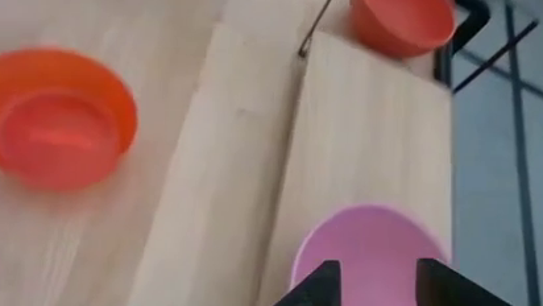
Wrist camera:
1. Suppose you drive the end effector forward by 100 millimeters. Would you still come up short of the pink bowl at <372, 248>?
yep
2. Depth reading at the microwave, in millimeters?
I don't see any microwave in this image.
